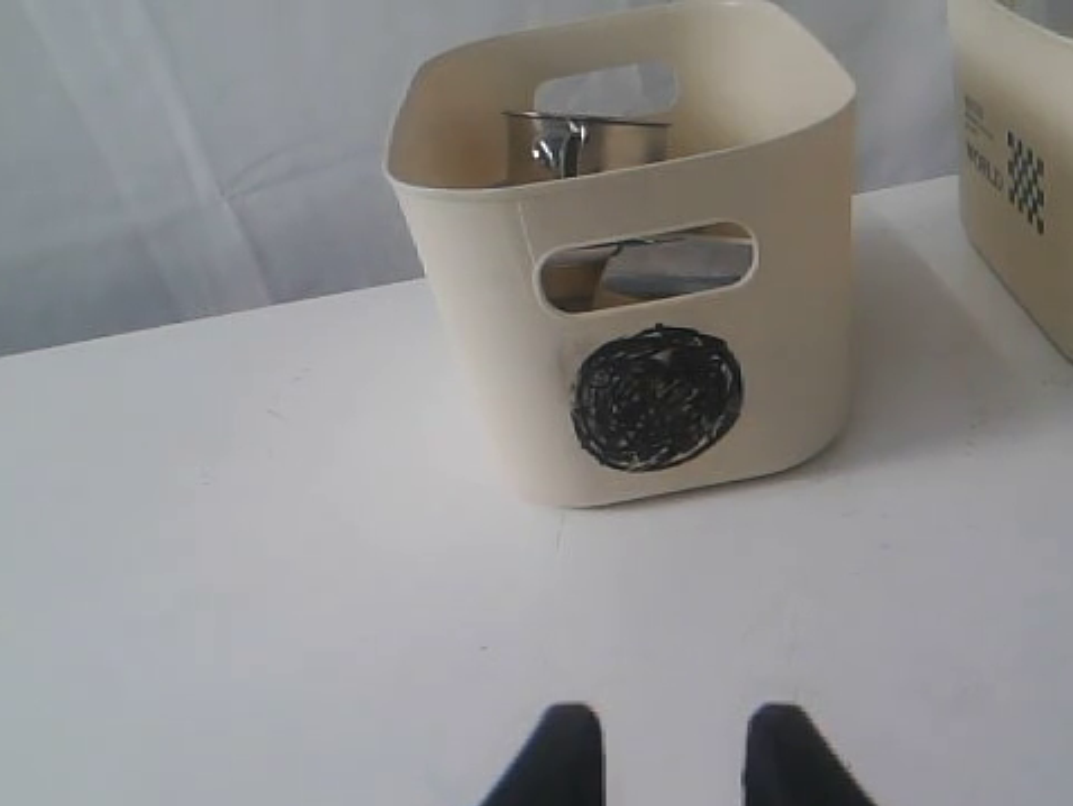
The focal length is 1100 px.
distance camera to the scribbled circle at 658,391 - 0.433 m
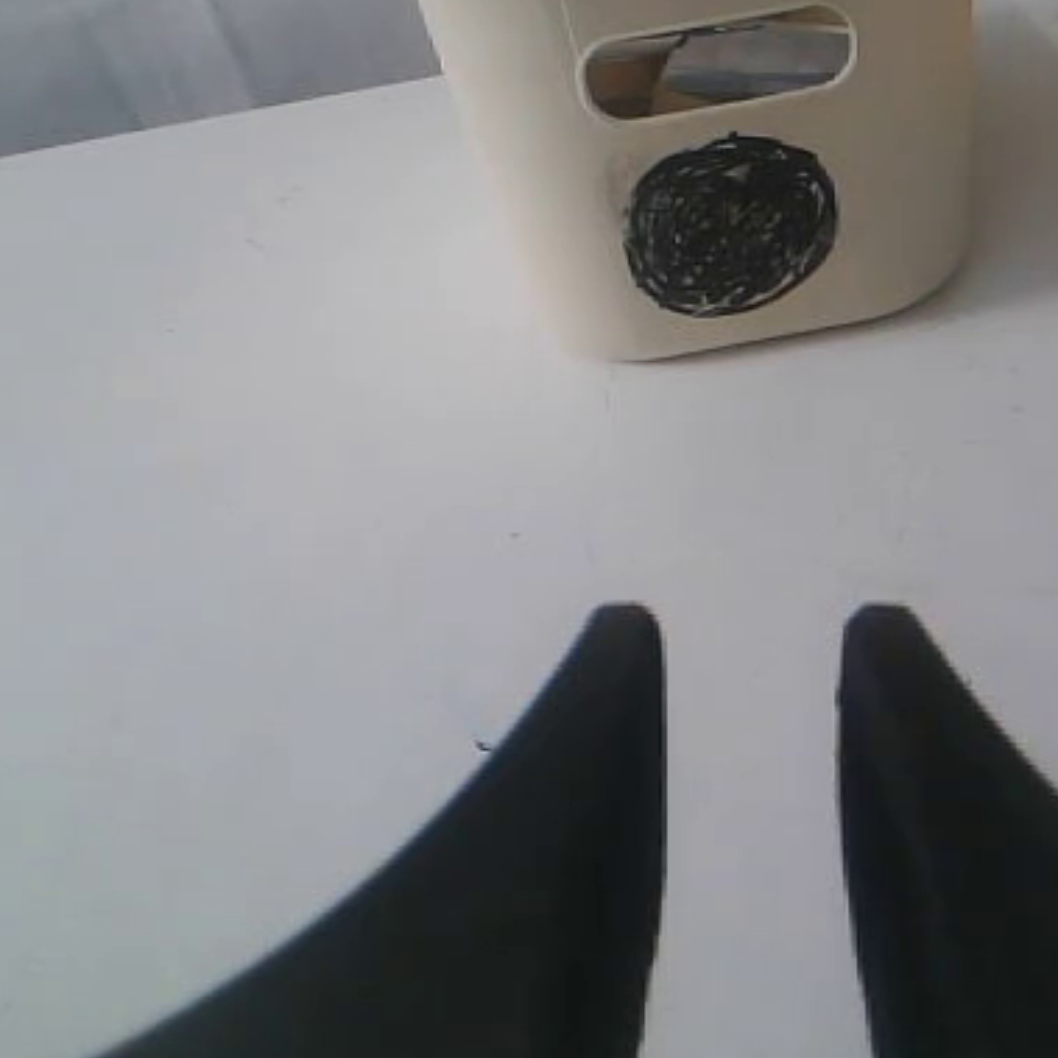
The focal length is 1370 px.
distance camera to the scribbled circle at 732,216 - 0.455 m
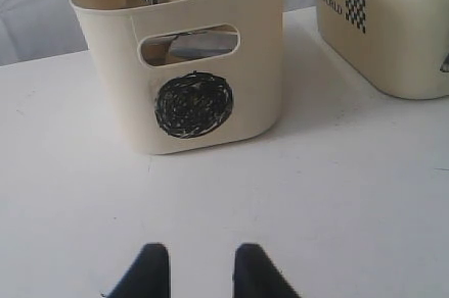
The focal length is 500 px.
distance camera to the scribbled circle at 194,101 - 0.456 m
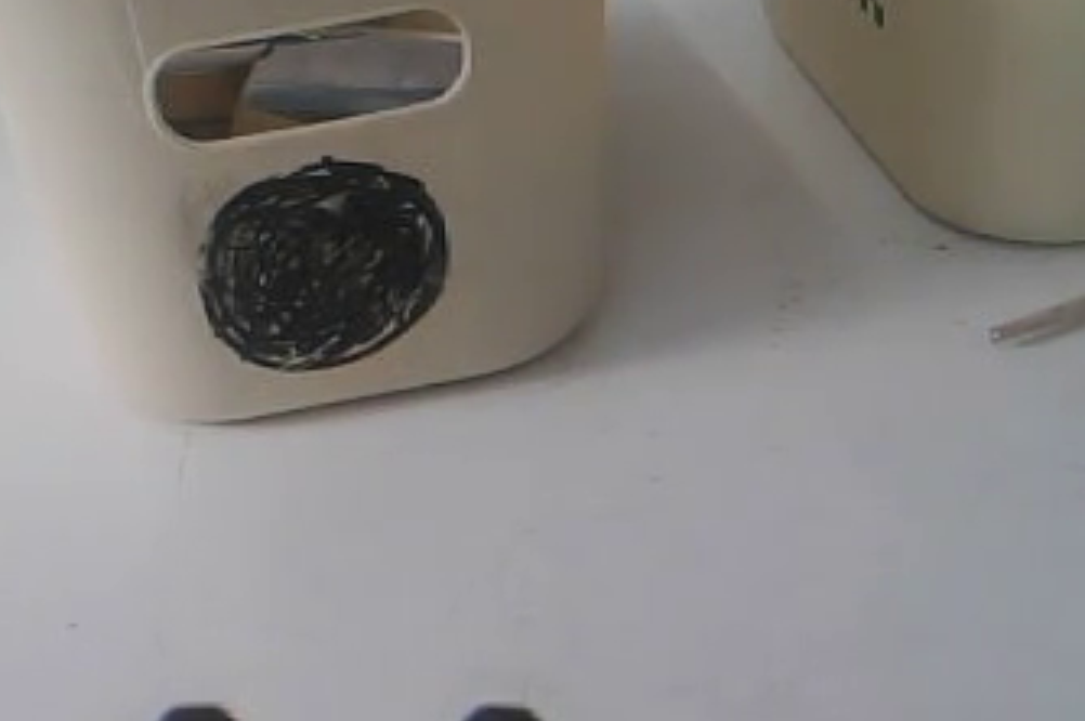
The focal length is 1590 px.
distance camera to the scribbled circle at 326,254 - 0.433 m
